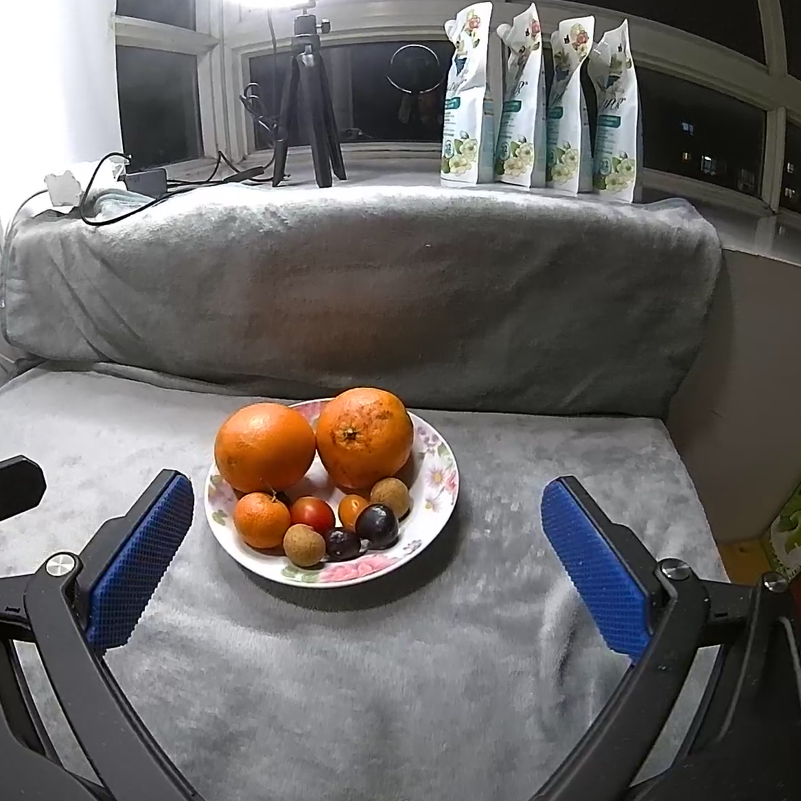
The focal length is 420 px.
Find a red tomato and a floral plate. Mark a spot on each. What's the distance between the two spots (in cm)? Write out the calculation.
Red tomato: pixel (310, 510), depth ≈ 25.9 cm
Floral plate: pixel (432, 479), depth ≈ 28.6 cm
Offset in the image plane ≈ 8.3 cm
Depth offset = 28.6 - 25.9 = 2.7 cm
Total distance = √(offset in the image plane² + depth offset²) = √(8.3² + 2.7²) = 8.7 cm
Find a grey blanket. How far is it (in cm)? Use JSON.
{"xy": [443, 683], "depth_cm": 17.3}
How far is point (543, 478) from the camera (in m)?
0.302
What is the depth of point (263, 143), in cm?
107.1
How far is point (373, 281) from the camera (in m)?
0.339
